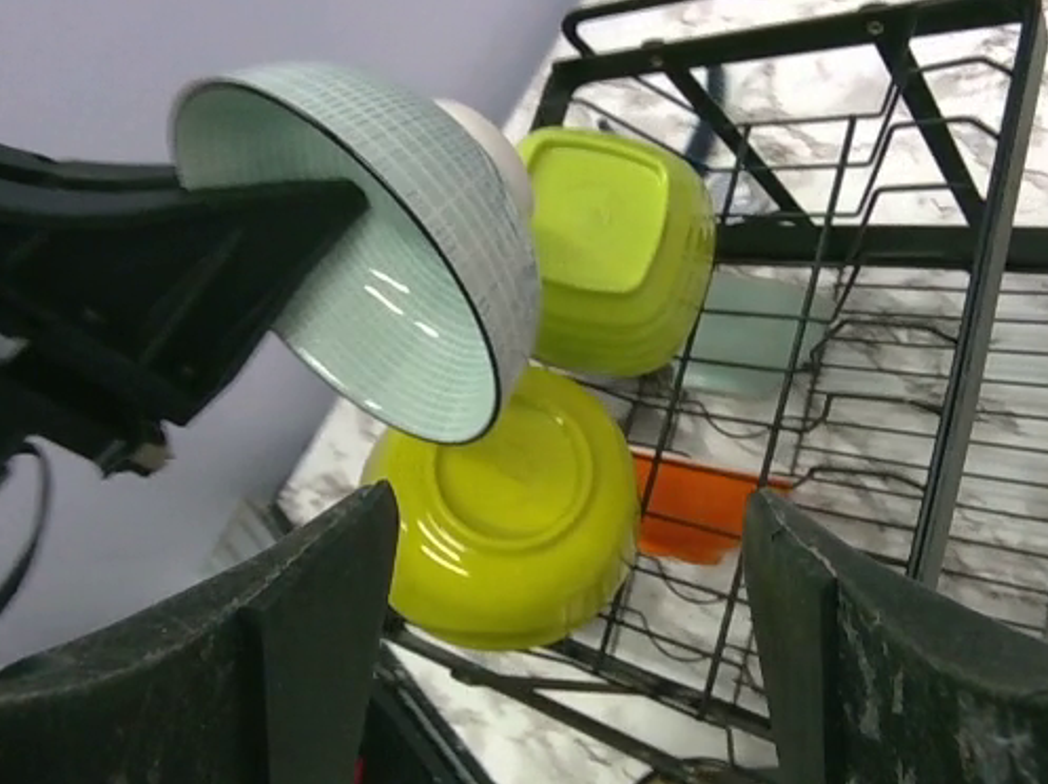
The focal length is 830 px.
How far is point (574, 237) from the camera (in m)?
0.313
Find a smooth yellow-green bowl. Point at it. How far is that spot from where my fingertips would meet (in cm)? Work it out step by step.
Where the fingertips would meet: pixel (564, 506), depth ≈ 14.9 cm
Smooth yellow-green bowl: pixel (625, 234), depth ≈ 31.3 cm
Ahead = object depth − fingertip depth = 31.3 − 14.9 = 16.4 cm
Right of the fingertips ≈ 1.6 cm
Down from the fingertips ≈ -8.1 cm
Distance = √(ahead² + right² + down²) = √(16.4² + 1.6² + (-8.1)²) = 18.4 cm
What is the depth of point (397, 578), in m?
0.283
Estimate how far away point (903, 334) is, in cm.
50.7
